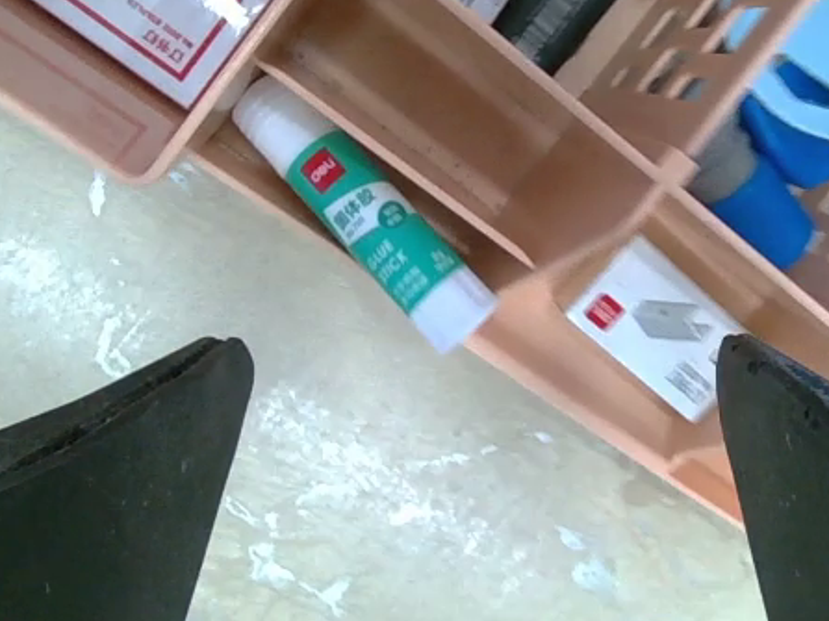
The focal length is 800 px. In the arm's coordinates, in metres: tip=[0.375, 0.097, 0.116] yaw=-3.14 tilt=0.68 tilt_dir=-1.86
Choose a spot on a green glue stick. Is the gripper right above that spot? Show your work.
Green glue stick: at (325, 165)
Spot straight below the gripper: (447, 291)
Offset right in the picture ≈ -0.027 m
Offset up in the picture ≈ 0.028 m
Picture right, in the arm's axes = (cos(yaw), sin(yaw)) = (cos(-3.14), sin(-3.14)) = (-1.000, -0.002)
Picture up, in the arm's axes = (-sin(yaw), cos(yaw)) = (0.002, -1.000)
Move = offset right · picture right + offset up · picture up = -0.027 · (-1.000, -0.002) + 0.028 · (0.002, -1.000) = (0.027, -0.028) m
Target = tip + move = (0.375, 0.097) + (0.027, -0.028) = (0.402, 0.069) m
Length of the move = √(0.027² + (-0.028)²) = 0.039 m
Lined up (within 0.02 m)? 0.039 ≥ 0.02, so no
